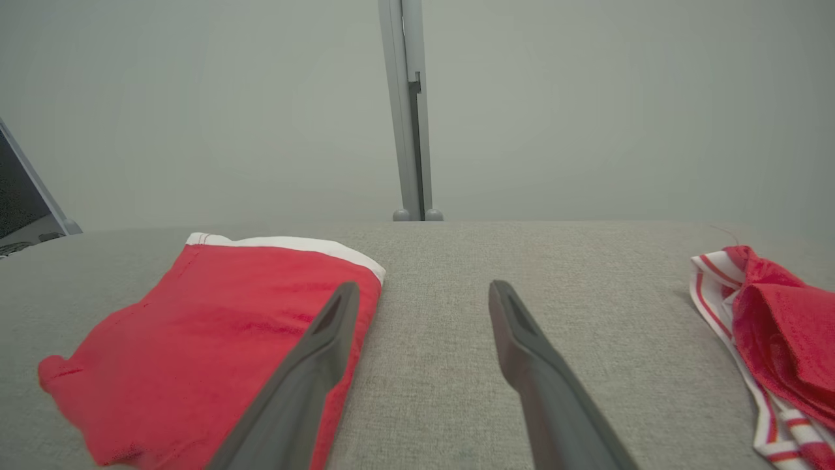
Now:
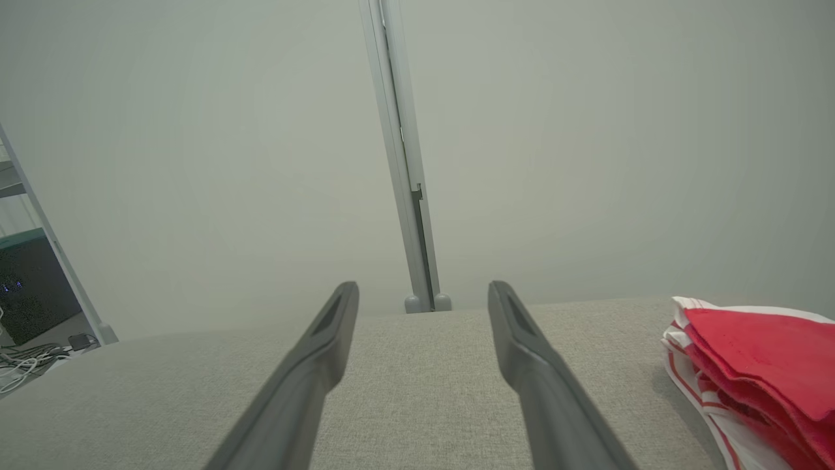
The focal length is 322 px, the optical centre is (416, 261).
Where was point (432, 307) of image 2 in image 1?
[422, 219]
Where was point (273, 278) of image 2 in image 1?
[248, 178]
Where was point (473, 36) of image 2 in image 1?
out of view
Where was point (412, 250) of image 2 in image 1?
[405, 157]
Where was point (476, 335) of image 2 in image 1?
[470, 245]
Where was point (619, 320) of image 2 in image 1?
[633, 240]
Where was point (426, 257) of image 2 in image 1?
[419, 166]
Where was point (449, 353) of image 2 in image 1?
[438, 261]
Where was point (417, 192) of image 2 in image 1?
[415, 83]
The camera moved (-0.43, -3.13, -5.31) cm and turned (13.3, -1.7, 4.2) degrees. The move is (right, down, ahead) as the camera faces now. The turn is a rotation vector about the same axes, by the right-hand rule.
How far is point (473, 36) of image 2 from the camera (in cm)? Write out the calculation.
Match in image 1: out of view, so can't triangulate
Depth: about 56.9 cm
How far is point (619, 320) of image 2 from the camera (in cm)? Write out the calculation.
Match in image 1: (633, 240)
Lens distortion: small
With the camera's turn undone = (633, 240) rotated by (-13.3, 1.7, -4.2) degrees = (649, 299)
Disparity in x = 649 - 619 = 30 px
Pixels from centre = 649 - 416 = 233 px
Depth = (focal length * move right - pixels from centre * move ahead) / disparity = (322 * (-0.43) - 233 * (-5.31)) / 30 = (-138.46 - (-1237.23)) / 30 = 1098.77 / 30 = 36.6 cm
